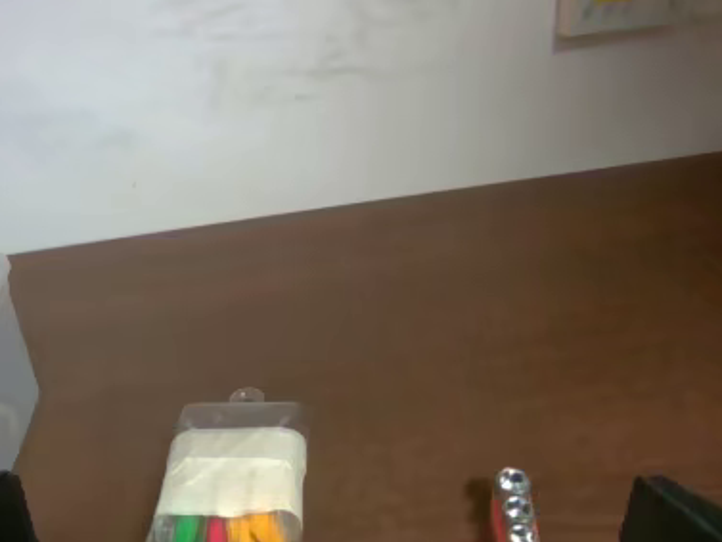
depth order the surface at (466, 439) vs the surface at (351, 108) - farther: The surface at (351, 108).
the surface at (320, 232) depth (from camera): 0.59 m.
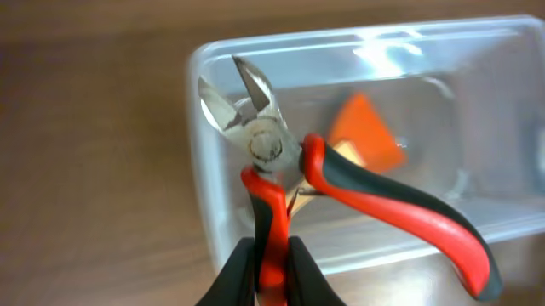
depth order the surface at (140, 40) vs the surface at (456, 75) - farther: The surface at (456, 75).
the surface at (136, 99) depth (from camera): 0.30 m.
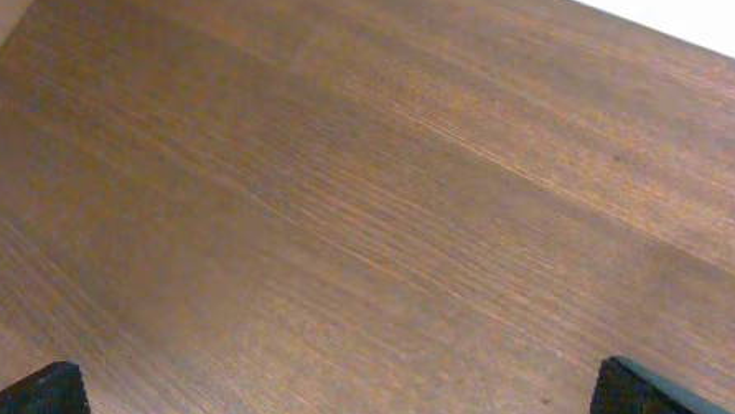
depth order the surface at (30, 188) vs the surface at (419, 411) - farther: The surface at (30, 188).
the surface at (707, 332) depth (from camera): 0.35 m.
